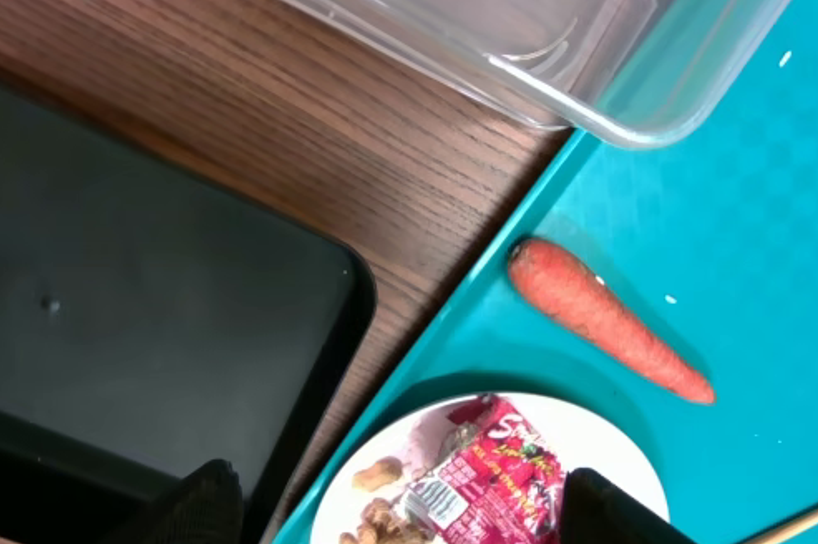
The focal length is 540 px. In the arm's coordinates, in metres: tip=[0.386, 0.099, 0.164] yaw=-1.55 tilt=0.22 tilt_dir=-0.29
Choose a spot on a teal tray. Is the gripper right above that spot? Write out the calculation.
Teal tray: pixel (754, 229)
Going straight down, the gripper lands at: (377, 284)
Error right in the image ≈ 0.181 m
Error up in the image ≈ 0.027 m
Image right, in the arm's axes = (cos(yaw), sin(yaw)) = (cos(-1.55), sin(-1.55)) = (0.021, -1.000)
Image up, in the arm's axes = (-sin(yaw), cos(yaw)) = (1.000, 0.021)
Move = error right × image right + error up × image up = 0.181 × (0.021, -1.000) + 0.027 × (1.000, 0.021) = (0.031, -0.180) m
Goal = tip + move = (0.386, 0.099) + (0.031, -0.180) = (0.417, -0.081) m
Length of the move = √(0.031² + (-0.180)²) = 0.183 m
Lined up (within 0.02 m)? 0.183 ≥ 0.02, so no
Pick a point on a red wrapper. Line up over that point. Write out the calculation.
Red wrapper: pixel (488, 496)
Going straight down, the gripper lands at: (377, 284)
Error right in the image ≈ 0.055 m
Error up in the image ≈ -0.104 m
Image right, in the arm's axes = (cos(yaw), sin(yaw)) = (cos(-1.55), sin(-1.55)) = (0.021, -1.000)
Image up, in the arm's axes = (-sin(yaw), cos(yaw)) = (1.000, 0.021)
Move = error right × image right + error up × image up = 0.055 × (0.021, -1.000) + (-0.104) × (1.000, 0.021) = (-0.103, -0.057) m
Goal = tip + move = (0.386, 0.099) + (-0.103, -0.057) = (0.283, 0.042) m
Length of the move = √((-0.103)² + (-0.057)²) = 0.118 m
Lined up before moving (within 0.02 m)? 0.118 ≥ 0.02, so no
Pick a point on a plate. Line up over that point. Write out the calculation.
Plate: pixel (588, 443)
Going straight down, the gripper lands at: (377, 284)
Error right in the image ≈ 0.103 m
Error up in the image ≈ -0.077 m
Image right, in the arm's axes = (cos(yaw), sin(yaw)) = (cos(-1.55), sin(-1.55)) = (0.021, -1.000)
Image up, in the arm's axes = (-sin(yaw), cos(yaw)) = (1.000, 0.021)
Move = error right × image right + error up × image up = 0.103 × (0.021, -1.000) + (-0.077) × (1.000, 0.021) = (-0.075, -0.105) m
Goal = tip + move = (0.386, 0.099) + (-0.075, -0.105) = (0.311, -0.006) m
Length of the move = √((-0.075)² + (-0.105)²) = 0.129 m
Lined up before moving (within 0.02 m)? 0.129 ≥ 0.02, so no
